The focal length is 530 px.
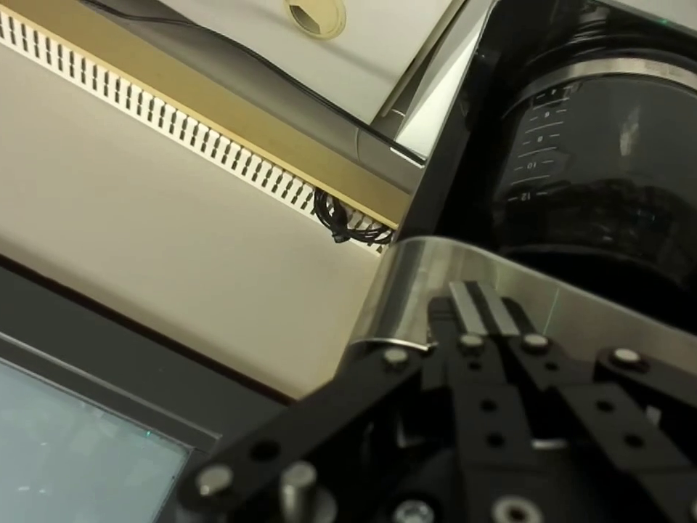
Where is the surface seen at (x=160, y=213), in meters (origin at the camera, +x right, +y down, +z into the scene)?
(-0.195, -0.050, 0.565)

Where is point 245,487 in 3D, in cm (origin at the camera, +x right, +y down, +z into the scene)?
(-1.6, 3.6, 8.5)

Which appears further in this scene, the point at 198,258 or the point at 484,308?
the point at 198,258

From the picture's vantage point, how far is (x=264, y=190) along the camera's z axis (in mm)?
611

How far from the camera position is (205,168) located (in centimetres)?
59.9

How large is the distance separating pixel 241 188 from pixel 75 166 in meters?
0.164

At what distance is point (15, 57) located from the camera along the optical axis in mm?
575

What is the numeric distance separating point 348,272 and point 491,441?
1.721 ft

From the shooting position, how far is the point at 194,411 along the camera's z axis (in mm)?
503

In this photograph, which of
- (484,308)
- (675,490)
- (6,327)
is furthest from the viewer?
(6,327)

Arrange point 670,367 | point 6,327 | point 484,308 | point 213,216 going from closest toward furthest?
1. point 670,367
2. point 484,308
3. point 6,327
4. point 213,216

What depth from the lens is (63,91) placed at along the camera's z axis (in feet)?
1.892

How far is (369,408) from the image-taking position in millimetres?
104

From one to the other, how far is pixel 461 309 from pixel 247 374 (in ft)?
1.379

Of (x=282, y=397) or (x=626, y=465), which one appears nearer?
(x=626, y=465)

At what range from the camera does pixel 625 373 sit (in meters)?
0.114

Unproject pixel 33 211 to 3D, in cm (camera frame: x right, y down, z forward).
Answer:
(-29.9, -4.7, 52.4)

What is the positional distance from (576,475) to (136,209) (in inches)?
21.33

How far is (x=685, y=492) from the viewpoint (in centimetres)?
7.3

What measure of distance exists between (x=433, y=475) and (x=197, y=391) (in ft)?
1.501

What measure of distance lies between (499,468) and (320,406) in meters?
0.038

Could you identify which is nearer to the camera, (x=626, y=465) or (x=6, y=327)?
(x=626, y=465)

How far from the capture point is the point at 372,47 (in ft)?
1.902
